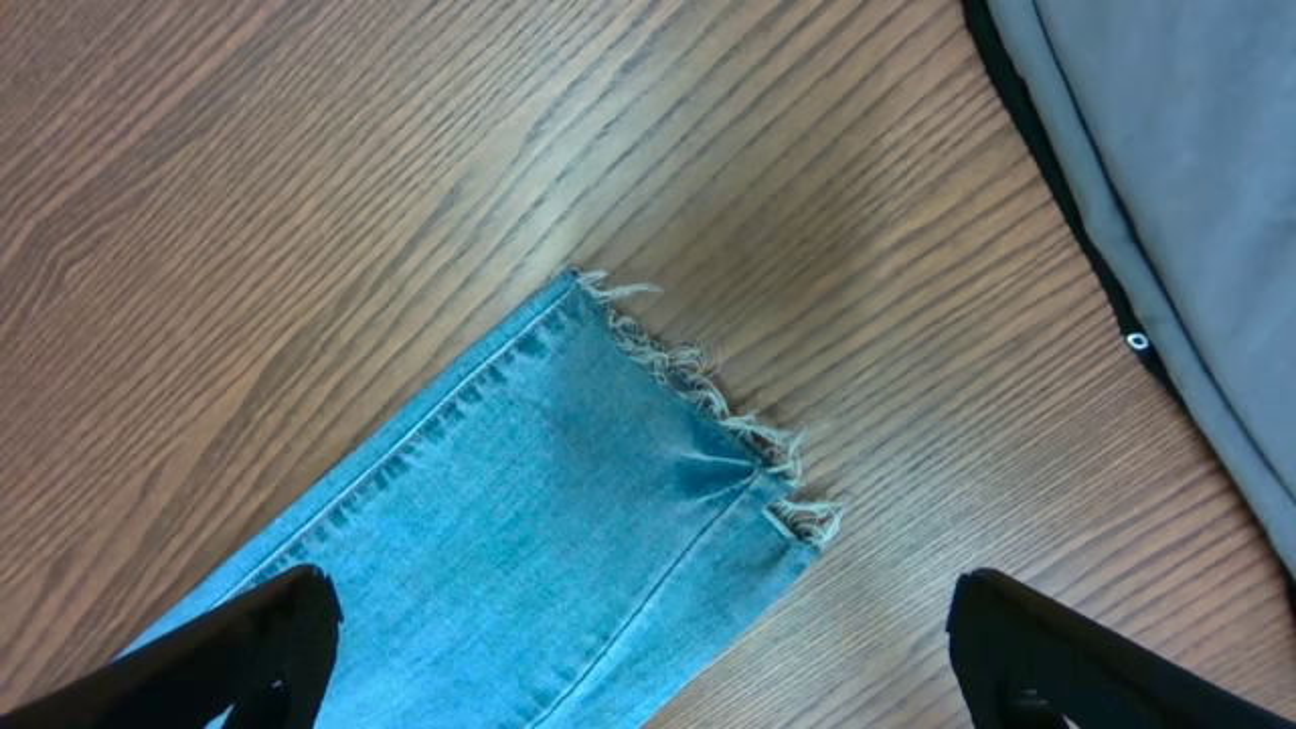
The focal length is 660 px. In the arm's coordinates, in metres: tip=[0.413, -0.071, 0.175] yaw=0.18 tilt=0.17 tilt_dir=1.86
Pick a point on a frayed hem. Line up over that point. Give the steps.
Frayed hem: pixel (681, 367)
Spot straight below the gripper: (653, 332)
Offset right in the picture ~ 0.012 m
Offset up in the picture ~ -0.014 m
Picture right, in the arm's axes = (cos(yaw), sin(yaw)) = (cos(0.18), sin(0.18)) = (0.984, 0.179)
Picture up, in the arm's axes = (-sin(yaw), cos(yaw)) = (-0.179, 0.984)
Move = offset right * picture right + offset up * picture up = 0.012 * (0.984, 0.179) + (-0.014) * (-0.179, 0.984) = (0.014, -0.012) m
Goal = tip + move = (0.413, -0.071) + (0.014, -0.012) = (0.427, -0.083) m
Distance to move = sqrt(0.014**2 + (-0.012)**2) = 0.018 m
Lined up before moving (within 0.02 m)? 0.018 < 0.02, so yes
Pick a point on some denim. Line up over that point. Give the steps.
Denim: pixel (551, 543)
Spot straight below the gripper: (653, 332)
Offset right in the picture ~ -0.044 m
Offset up in the picture ~ -0.097 m
Picture right, in the arm's axes = (cos(yaw), sin(yaw)) = (cos(0.18), sin(0.18)) = (0.984, 0.179)
Picture up, in the arm's axes = (-sin(yaw), cos(yaw)) = (-0.179, 0.984)
Move = offset right * picture right + offset up * picture up = -0.044 * (0.984, 0.179) + (-0.097) * (-0.179, 0.984) = (-0.026, -0.103) m
Goal = tip + move = (0.413, -0.071) + (-0.026, -0.103) = (0.387, -0.174) m
Distance to move = sqrt((-0.026)**2 + (-0.103)**2) = 0.106 m
Lined up before moving (within 0.02 m)? 0.106 >= 0.02, so no
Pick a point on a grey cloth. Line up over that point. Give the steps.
Grey cloth: pixel (1159, 77)
Spot straight below the gripper: (653, 332)
Offset right in the picture ~ 0.178 m
Offset up in the picture ~ 0.096 m
Picture right, in the arm's axes = (cos(yaw), sin(yaw)) = (cos(0.18), sin(0.18)) = (0.984, 0.179)
Picture up, in the arm's axes = (-sin(yaw), cos(yaw)) = (-0.179, 0.984)
Move = offset right * picture right + offset up * picture up = 0.178 * (0.984, 0.179) + 0.096 * (-0.179, 0.984) = (0.158, 0.126) m
Goal = tip + move = (0.413, -0.071) + (0.158, 0.126) = (0.571, 0.055) m
Distance to move = sqrt(0.158**2 + 0.126**2) = 0.202 m
Lined up before moving (within 0.02 m)? 0.202 >= 0.02, so no
